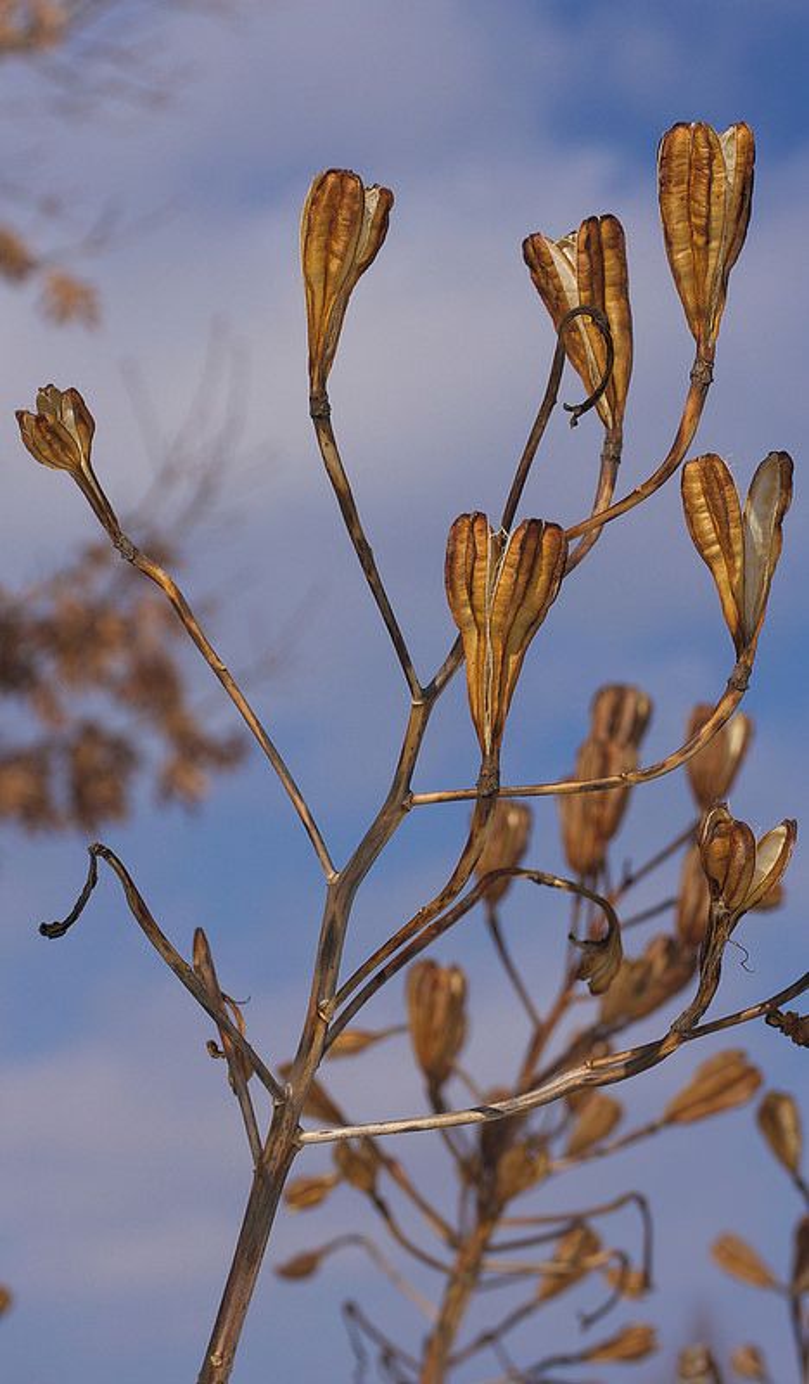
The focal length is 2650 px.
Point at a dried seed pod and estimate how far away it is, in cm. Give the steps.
Location: (500, 608)
Endpoints: (484, 755), (524, 519)
Size in pixels = √((524 − 484)² + (755 − 519)²) = 239 px
Actual size ≈ 4.7 cm
Distance = focal length × actual size ÷ size in pixels = 2650 × 4.7 ÷ 239 = 52.1 cm
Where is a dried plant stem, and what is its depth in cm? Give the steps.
Location: (616, 779)
Endpoints: (412, 807), (744, 692)
Size in pixels = √((744 − 412)² + (807 − 692)²) = 351 px
Actual size ≈ 7.3 cm
Distance = focal length × actual size ÷ size in pixels = 2650 × 7.3 ÷ 351 = 55.1 cm
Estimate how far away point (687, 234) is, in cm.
56.7
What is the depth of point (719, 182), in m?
0.568
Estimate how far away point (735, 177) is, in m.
0.570
